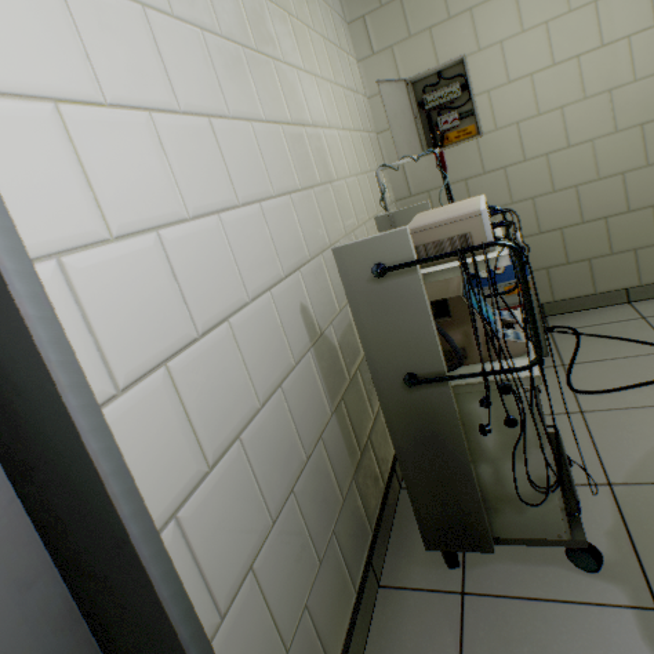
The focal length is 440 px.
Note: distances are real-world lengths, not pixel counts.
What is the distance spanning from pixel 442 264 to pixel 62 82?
1.00 m

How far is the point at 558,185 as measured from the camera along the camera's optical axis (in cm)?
301

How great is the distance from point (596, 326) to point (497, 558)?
6.39ft

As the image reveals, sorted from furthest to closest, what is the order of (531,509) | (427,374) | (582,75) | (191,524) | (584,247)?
1. (584,247)
2. (582,75)
3. (531,509)
4. (427,374)
5. (191,524)

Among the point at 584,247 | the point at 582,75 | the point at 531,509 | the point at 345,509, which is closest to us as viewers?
the point at 531,509

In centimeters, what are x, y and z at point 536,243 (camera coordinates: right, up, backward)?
(143, 59, -317)

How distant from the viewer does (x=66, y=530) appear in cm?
76

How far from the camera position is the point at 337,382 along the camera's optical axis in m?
1.63

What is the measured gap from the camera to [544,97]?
285 cm

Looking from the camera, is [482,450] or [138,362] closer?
[138,362]

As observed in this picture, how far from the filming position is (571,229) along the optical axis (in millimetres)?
3082

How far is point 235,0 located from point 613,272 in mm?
2868

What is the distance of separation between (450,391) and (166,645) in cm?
90

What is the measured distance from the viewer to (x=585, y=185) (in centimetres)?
297

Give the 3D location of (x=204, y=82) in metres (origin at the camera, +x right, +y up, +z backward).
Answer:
(-0.34, 0.67, -1.16)

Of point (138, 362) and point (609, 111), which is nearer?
point (138, 362)

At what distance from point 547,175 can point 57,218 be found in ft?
10.2

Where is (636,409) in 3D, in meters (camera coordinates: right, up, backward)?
(1.36, -0.36, -2.10)

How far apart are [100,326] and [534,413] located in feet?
3.72

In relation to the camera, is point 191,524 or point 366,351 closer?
point 191,524

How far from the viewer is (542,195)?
305 cm

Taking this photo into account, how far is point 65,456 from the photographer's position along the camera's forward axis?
0.68 meters

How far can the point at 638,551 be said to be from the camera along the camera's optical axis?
147 cm
